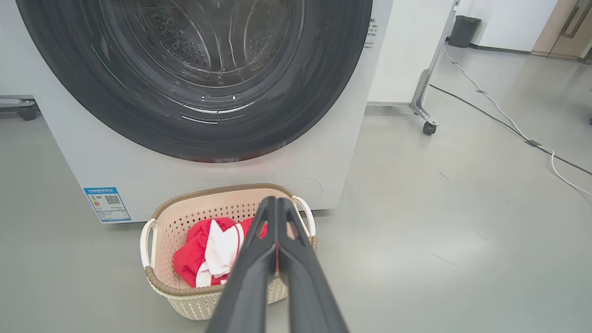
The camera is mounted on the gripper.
Which has more distance from the camera: the surface at x=261, y=136 or the dark bin near x=463, y=31?

the dark bin near x=463, y=31

Estimate how far from the lens the surface at x=444, y=23 is.

101.3cm

please estimate depth for the surface at x=242, y=57

44.2cm

How much distance separates the camera from the surface at x=358, y=50?

38.5cm

is the surface at x=388, y=201 behind the surface at x=385, y=268 depth-wise
Write 1 for yes and 0 for no.

1

Give me the depth of the surface at x=534, y=240.

70.7cm

